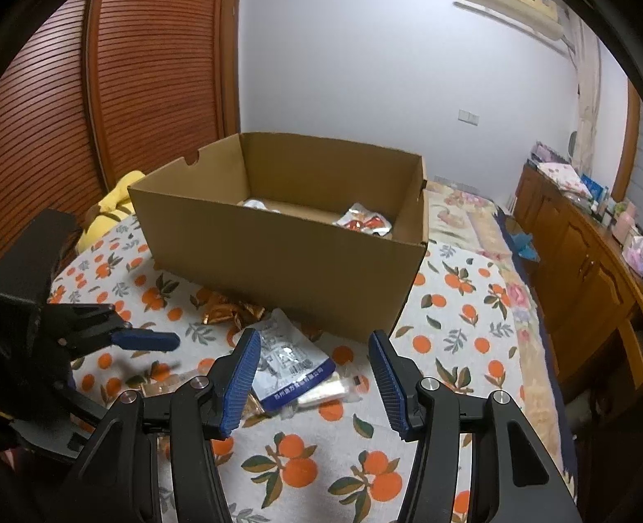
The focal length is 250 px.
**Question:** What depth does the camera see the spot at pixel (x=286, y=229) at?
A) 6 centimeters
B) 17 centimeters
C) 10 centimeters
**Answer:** B

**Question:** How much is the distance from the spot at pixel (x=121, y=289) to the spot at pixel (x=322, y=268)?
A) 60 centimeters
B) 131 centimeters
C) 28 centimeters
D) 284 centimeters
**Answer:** C

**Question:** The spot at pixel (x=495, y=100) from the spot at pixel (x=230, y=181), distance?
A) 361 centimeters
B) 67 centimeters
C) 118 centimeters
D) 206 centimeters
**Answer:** D

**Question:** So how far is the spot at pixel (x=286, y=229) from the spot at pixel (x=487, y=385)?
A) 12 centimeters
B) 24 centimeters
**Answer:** B

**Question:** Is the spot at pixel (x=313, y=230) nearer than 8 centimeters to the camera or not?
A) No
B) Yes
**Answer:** A

